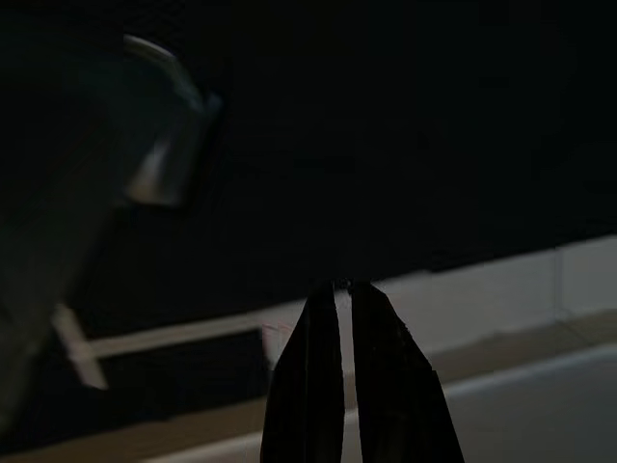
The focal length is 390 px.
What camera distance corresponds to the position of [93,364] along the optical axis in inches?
25.32

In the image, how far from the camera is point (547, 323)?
754mm

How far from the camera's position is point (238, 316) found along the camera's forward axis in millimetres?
657

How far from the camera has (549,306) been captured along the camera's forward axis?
0.746 meters

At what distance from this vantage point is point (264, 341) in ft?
2.218

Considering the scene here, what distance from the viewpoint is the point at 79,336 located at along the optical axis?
0.625 m

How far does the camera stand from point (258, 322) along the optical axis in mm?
664
